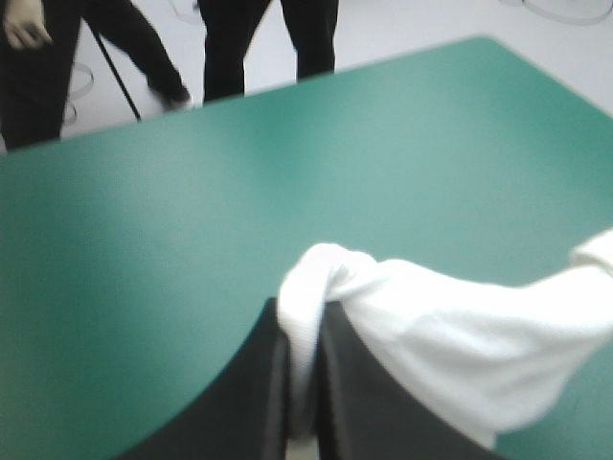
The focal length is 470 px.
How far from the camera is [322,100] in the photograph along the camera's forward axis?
81.7 cm

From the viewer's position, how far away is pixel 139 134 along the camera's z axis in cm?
73.9

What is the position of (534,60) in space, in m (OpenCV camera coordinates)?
(1.215, -0.763, 2.503)

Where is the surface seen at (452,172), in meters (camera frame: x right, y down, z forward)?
(0.223, -0.050, 0.706)

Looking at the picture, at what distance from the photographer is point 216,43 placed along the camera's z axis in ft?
4.690

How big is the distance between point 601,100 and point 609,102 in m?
0.039

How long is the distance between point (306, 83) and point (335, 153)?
0.190 m

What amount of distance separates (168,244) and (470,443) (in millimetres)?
571

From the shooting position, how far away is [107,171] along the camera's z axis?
2.244 ft

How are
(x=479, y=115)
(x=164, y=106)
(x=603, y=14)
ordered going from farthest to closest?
(x=603, y=14) → (x=164, y=106) → (x=479, y=115)

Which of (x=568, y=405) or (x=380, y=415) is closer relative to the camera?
(x=380, y=415)

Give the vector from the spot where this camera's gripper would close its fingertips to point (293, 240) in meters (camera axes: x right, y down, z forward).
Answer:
(-0.013, 0.012, 0.491)

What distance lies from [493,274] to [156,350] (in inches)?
15.91

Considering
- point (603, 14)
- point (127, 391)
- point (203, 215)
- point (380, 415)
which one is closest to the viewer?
point (380, 415)

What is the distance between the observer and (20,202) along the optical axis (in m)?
0.637

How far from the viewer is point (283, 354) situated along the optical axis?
0.089 metres

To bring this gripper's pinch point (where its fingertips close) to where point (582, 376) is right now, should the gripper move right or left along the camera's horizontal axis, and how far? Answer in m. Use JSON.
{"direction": "right", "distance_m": 0.295}

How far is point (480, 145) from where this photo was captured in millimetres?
750

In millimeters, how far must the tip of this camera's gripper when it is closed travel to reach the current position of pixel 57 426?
441

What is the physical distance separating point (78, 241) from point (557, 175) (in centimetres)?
67.5

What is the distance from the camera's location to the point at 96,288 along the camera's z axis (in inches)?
21.77

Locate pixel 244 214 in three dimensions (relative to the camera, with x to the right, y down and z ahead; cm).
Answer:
(-7.8, 1.0, 63.7)

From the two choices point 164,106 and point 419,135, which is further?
point 164,106

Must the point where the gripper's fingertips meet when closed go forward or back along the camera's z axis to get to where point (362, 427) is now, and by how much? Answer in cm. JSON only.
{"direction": "back", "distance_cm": 5.5}

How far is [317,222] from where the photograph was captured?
2.074ft

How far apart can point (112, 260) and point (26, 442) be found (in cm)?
20.8

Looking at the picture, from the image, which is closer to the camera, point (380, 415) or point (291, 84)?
point (380, 415)
